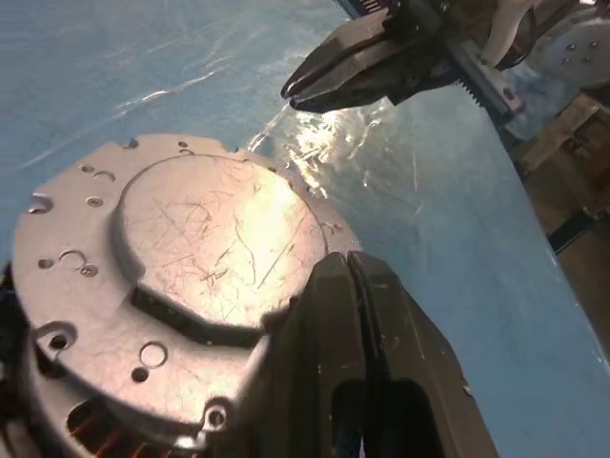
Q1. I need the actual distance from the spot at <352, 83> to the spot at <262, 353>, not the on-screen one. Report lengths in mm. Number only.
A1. 136

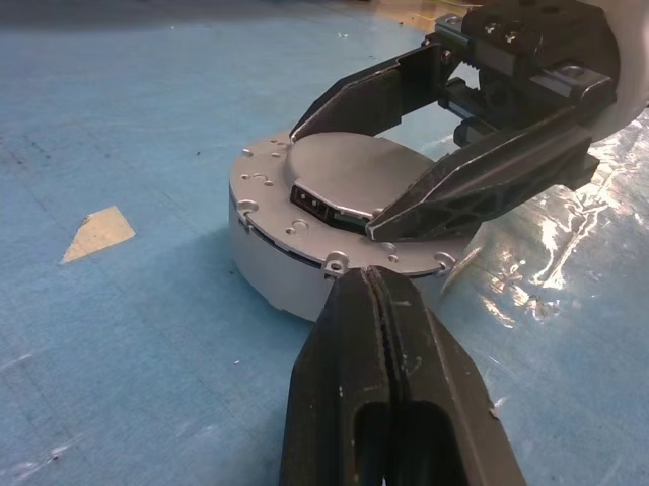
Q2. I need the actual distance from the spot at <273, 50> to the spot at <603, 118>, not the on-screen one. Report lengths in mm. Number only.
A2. 346

